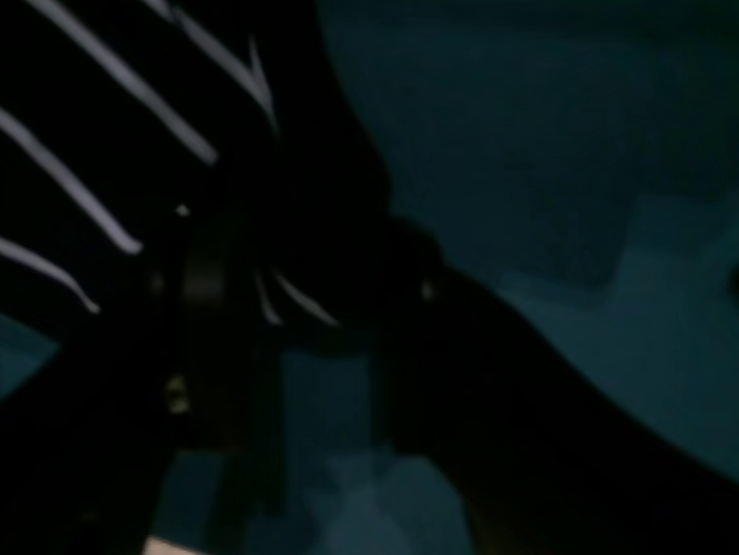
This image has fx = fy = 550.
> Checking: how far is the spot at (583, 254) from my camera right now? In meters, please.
0.139 m from the camera.
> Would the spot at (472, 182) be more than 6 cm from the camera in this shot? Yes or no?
yes
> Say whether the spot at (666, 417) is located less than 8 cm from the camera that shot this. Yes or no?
no
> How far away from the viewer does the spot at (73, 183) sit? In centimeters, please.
Around 14.8 cm.
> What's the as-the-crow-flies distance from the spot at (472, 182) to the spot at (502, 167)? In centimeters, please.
It comes to 0.8 cm.
